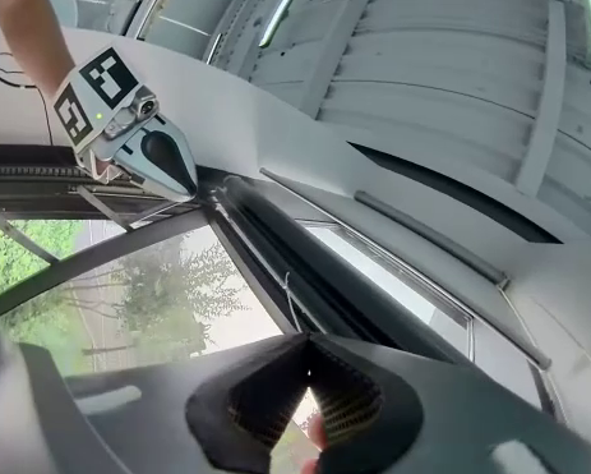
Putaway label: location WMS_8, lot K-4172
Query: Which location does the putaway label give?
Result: The label gives the location WMS_8.
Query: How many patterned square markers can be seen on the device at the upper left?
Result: Two markers
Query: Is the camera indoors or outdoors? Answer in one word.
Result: Indoors
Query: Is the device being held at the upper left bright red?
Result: No, it is mostly pale grey and white with black parts.
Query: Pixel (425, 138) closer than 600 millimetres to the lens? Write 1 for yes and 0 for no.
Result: 0
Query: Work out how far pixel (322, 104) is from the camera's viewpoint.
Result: 1599 millimetres
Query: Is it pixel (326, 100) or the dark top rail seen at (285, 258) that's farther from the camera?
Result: pixel (326, 100)
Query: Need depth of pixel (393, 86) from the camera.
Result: 1106 millimetres
